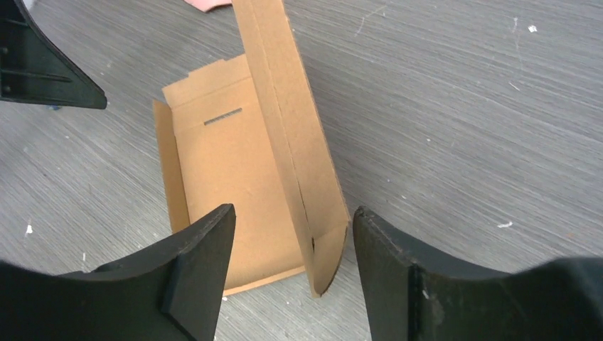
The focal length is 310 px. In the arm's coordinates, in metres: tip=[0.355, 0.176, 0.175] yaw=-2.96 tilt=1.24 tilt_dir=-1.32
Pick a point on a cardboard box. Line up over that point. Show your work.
Cardboard box: at (245, 156)
Spot straight below the gripper: (328, 249)
Gap right in the image ~ -0.089 m
Gap up in the image ~ 0.104 m
Image right, in the arm's axes = (cos(yaw), sin(yaw)) = (cos(-2.96), sin(-2.96)) = (-0.984, -0.181)
Image up, in the arm's axes = (-sin(yaw), cos(yaw)) = (0.181, -0.984)
Move = gap right * image right + gap up * image up = -0.089 * (-0.984, -0.181) + 0.104 * (0.181, -0.984) = (0.106, -0.086) m
Target = tip + move = (0.355, 0.176) + (0.106, -0.086) = (0.461, 0.090) m
Length of the move = sqrt(0.106**2 + (-0.086)**2) = 0.136 m
Lined up before the move (within 0.02 m)? 0.136 >= 0.02, so no
